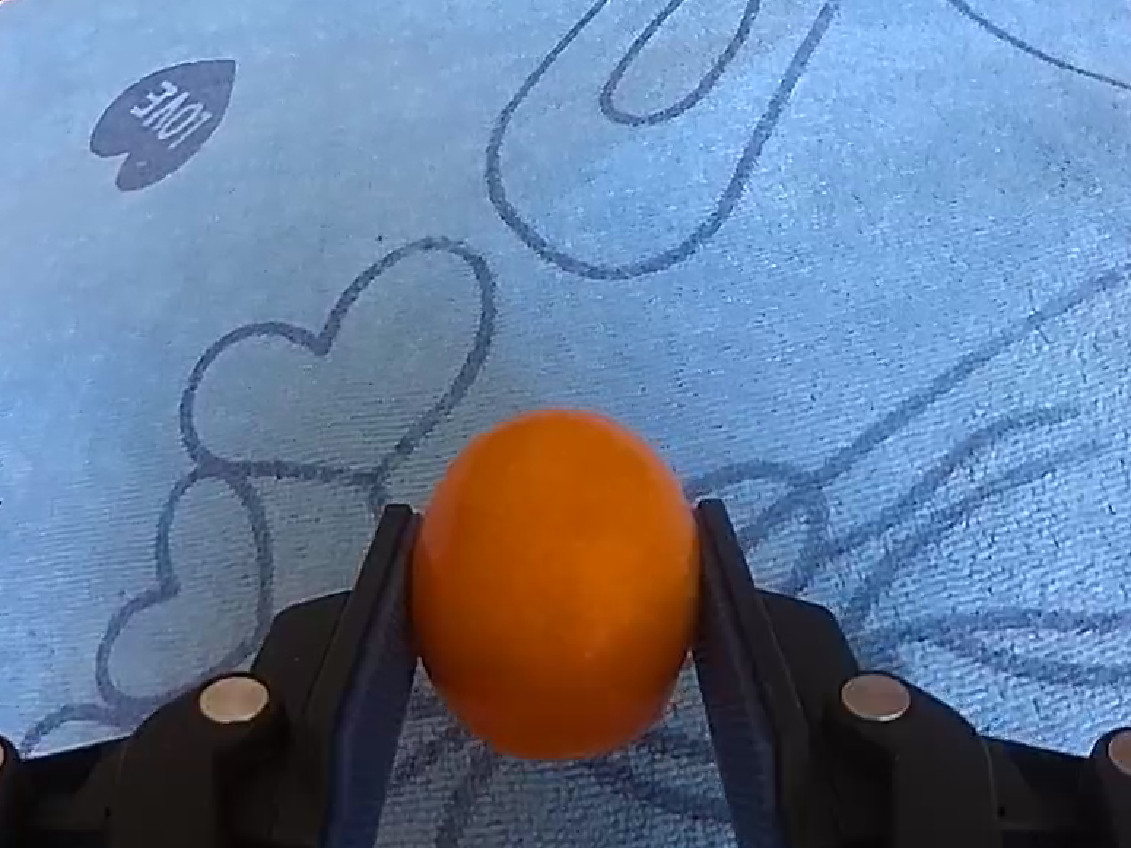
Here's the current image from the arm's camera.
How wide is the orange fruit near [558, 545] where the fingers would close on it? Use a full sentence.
Width-wise, the orange fruit near [558, 545] comes in at 33 mm.

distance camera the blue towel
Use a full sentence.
The blue towel lies at roughly 211 mm from the camera.

